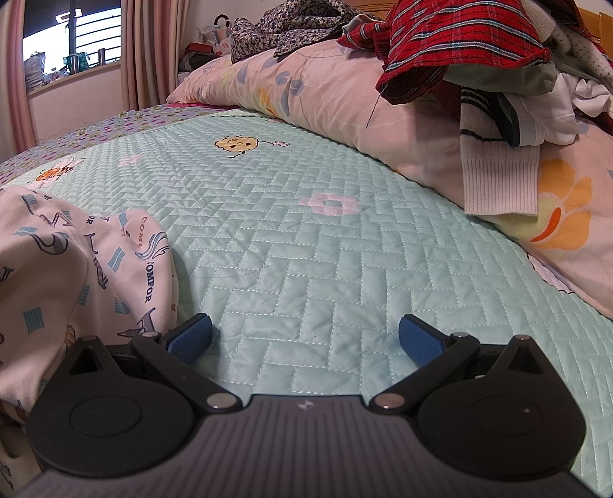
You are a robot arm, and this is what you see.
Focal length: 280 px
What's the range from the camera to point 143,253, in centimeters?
Estimated at 14.6 cm.

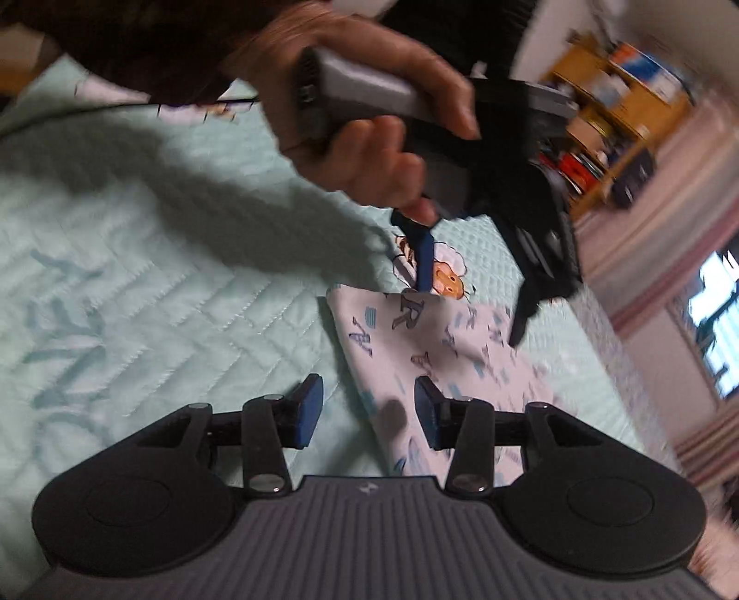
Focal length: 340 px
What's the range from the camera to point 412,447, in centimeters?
Estimated at 16.9 cm.

